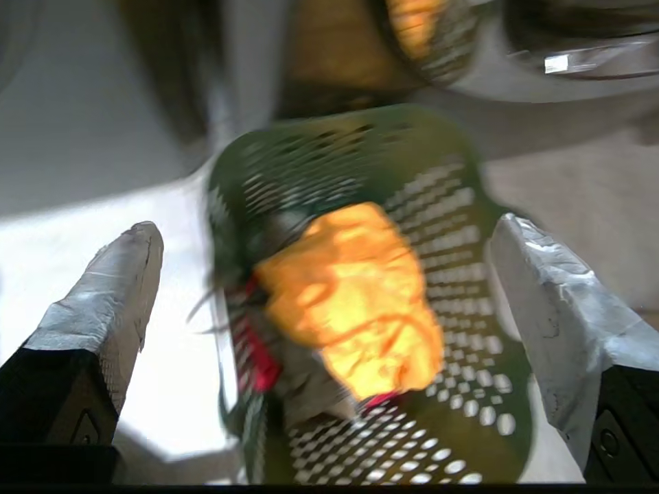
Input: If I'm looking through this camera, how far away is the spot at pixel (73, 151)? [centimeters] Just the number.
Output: 46.0
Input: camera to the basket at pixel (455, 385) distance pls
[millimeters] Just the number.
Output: 535
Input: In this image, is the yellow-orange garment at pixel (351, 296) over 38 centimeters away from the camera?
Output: yes
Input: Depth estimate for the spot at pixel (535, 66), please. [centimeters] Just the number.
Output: 40.1
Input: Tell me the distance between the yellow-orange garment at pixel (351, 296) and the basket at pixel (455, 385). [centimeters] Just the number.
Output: 16.1
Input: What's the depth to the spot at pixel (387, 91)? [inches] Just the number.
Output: 17.3
